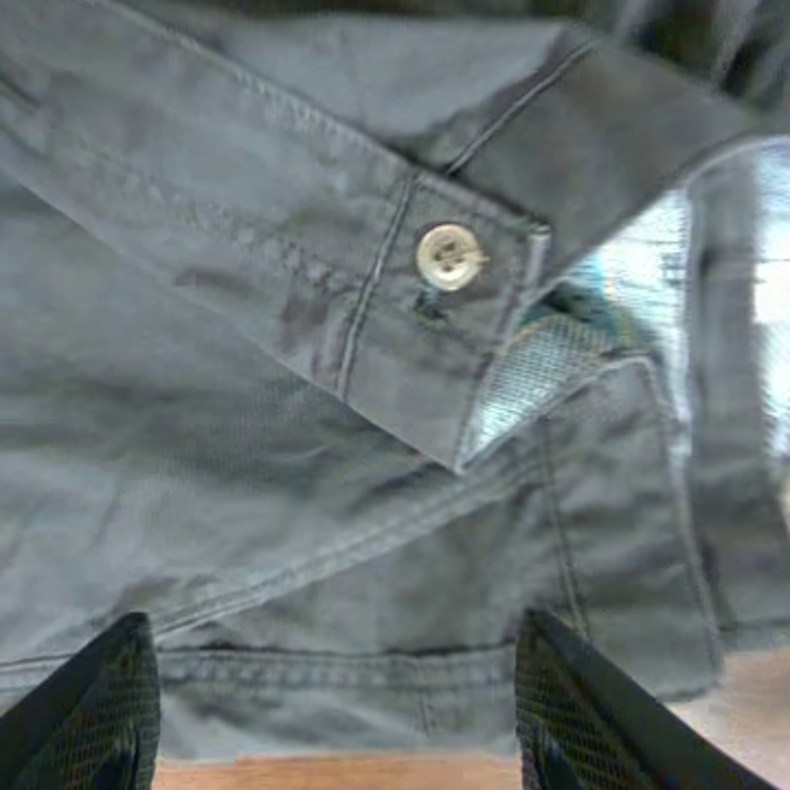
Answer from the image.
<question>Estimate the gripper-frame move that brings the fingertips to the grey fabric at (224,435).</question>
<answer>1.3 in left, then 1.2 in down, then 4.4 in forward</answer>
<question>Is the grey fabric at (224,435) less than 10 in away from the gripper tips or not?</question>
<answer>yes</answer>
